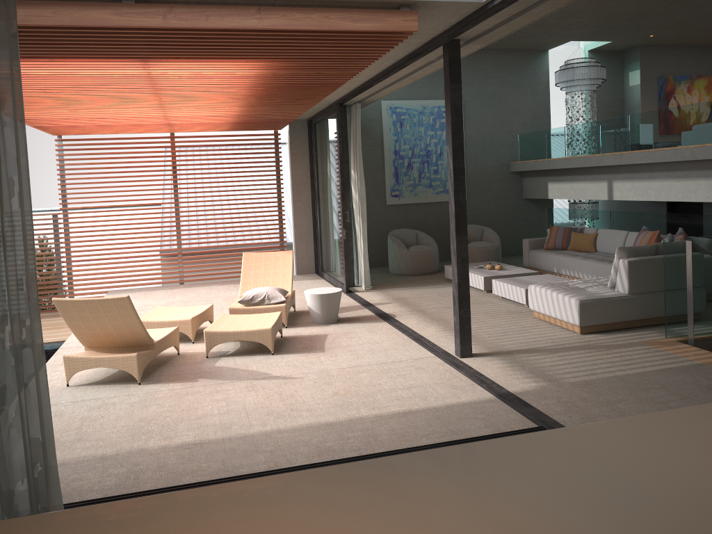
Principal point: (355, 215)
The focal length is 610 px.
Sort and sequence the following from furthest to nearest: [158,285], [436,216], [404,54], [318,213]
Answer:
[158,285] > [436,216] > [318,213] > [404,54]

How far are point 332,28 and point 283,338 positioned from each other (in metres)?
3.79

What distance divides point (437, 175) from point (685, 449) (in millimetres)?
10864

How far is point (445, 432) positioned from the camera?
4.12 metres

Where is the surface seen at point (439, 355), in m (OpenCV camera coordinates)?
(0.80, 1.34, 5.86)

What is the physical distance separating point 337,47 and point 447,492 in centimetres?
393

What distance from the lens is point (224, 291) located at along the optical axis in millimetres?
10291

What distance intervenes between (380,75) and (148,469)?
4.85 meters

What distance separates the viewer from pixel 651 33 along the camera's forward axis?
11.8 metres

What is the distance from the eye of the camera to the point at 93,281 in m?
15.2

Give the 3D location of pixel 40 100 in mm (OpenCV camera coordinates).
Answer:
(-3476, -1267, 6774)

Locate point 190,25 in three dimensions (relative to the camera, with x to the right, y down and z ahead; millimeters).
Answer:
(-1094, -1254, 4055)

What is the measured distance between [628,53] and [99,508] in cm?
1410

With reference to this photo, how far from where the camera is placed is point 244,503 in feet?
4.98

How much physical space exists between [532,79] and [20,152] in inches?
456

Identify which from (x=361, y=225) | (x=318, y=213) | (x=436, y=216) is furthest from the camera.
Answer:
(x=436, y=216)

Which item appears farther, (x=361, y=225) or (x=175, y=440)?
(x=361, y=225)

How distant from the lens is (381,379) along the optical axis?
5.29 metres

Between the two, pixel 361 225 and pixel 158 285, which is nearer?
pixel 361 225

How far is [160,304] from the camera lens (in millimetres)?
9357

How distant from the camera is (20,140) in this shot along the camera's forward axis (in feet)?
9.78

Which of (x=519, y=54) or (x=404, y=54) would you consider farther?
(x=519, y=54)

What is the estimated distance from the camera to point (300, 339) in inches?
268
